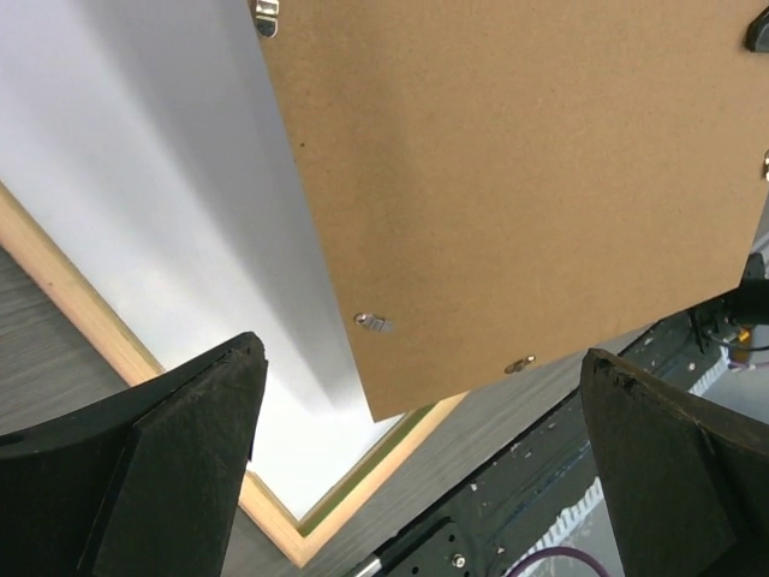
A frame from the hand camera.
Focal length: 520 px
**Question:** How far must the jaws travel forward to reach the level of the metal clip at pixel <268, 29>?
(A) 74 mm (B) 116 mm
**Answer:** (B) 116 mm

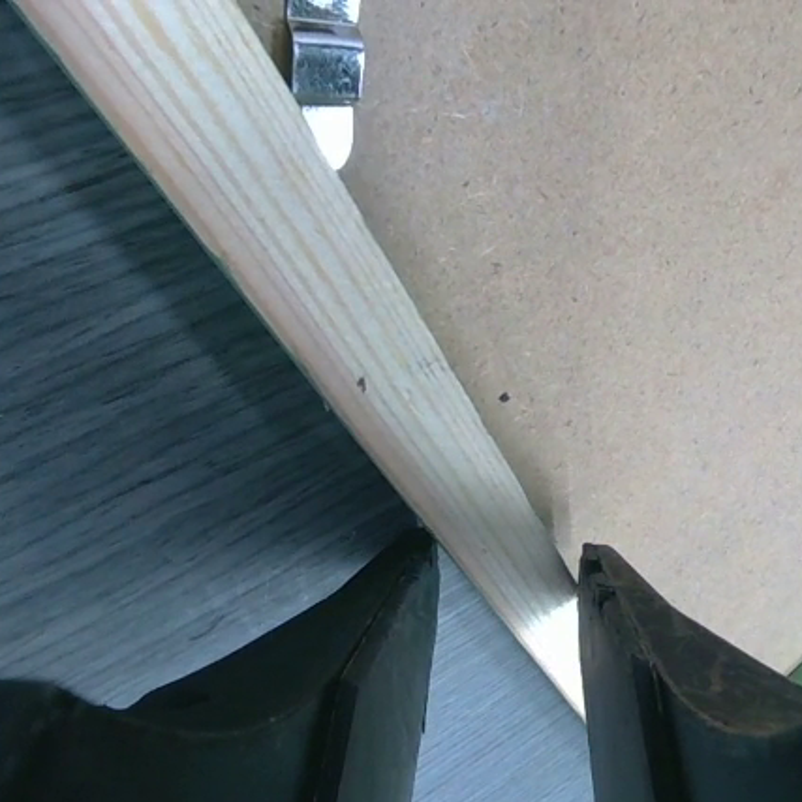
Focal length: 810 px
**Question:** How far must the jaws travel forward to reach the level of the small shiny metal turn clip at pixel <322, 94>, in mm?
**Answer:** 13 mm

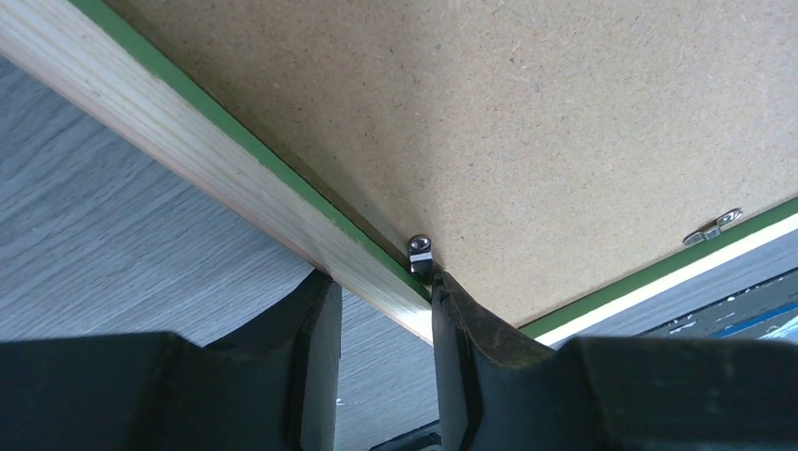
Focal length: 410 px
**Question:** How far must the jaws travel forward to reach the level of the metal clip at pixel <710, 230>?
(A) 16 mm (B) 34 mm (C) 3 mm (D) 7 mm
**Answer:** (B) 34 mm

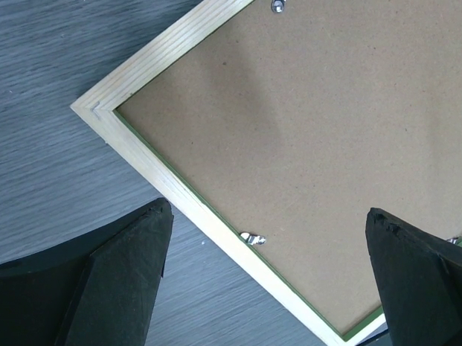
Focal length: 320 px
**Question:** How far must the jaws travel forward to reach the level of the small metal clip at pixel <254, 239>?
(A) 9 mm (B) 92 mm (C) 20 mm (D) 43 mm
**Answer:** (D) 43 mm

